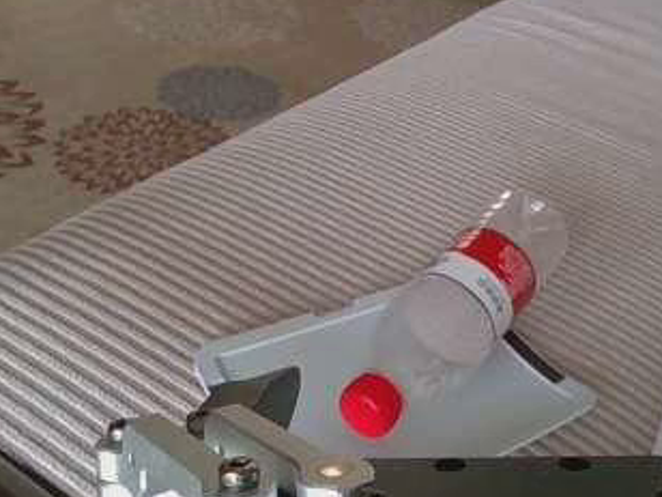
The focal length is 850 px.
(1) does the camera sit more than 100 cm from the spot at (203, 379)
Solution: no
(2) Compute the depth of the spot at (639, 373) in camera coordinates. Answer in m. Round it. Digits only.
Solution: 0.53
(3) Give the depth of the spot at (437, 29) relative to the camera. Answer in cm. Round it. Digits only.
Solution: 212
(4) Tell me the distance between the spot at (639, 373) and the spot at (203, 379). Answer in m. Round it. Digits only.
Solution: 0.27
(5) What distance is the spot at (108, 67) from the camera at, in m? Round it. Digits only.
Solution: 1.78
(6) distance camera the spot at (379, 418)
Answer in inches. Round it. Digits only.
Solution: 18
